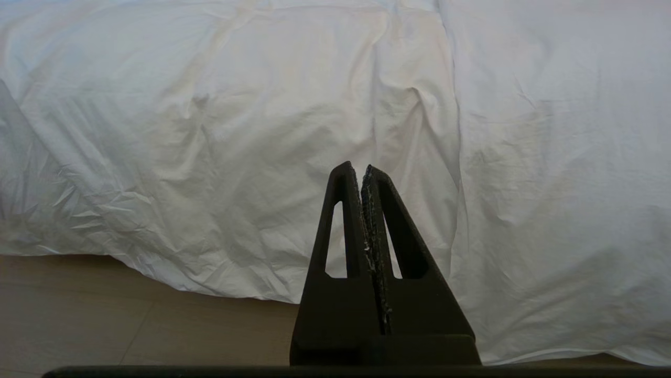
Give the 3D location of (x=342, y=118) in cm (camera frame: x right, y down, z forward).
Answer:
(0.8, -10.1, 47.8)

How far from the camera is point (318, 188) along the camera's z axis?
511mm

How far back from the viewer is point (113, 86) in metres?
0.530

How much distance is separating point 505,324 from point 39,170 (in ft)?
2.711

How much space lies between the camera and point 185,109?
52.0 centimetres

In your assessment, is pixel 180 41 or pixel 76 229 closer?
pixel 180 41

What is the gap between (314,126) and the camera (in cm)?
48.3

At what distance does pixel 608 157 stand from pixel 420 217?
236 mm

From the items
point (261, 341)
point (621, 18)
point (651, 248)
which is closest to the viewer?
point (651, 248)

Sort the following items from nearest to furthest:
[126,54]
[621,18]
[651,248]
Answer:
1. [651,248]
2. [621,18]
3. [126,54]

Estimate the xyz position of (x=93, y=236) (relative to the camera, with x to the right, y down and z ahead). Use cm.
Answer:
(-49.3, 9.3, 68.0)

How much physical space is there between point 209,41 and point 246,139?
19.5 centimetres

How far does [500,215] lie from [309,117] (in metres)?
0.295

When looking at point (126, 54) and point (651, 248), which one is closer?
point (651, 248)

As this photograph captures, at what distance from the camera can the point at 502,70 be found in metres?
0.439

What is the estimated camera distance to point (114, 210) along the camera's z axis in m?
0.567

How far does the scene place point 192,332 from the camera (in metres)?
0.813

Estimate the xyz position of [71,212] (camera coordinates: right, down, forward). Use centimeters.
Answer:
(-50.6, 4.3, 64.0)

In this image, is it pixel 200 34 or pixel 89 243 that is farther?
pixel 89 243

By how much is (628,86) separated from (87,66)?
2.515ft

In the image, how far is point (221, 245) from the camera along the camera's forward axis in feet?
1.972

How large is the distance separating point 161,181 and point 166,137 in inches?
2.79

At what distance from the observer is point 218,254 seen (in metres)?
0.604
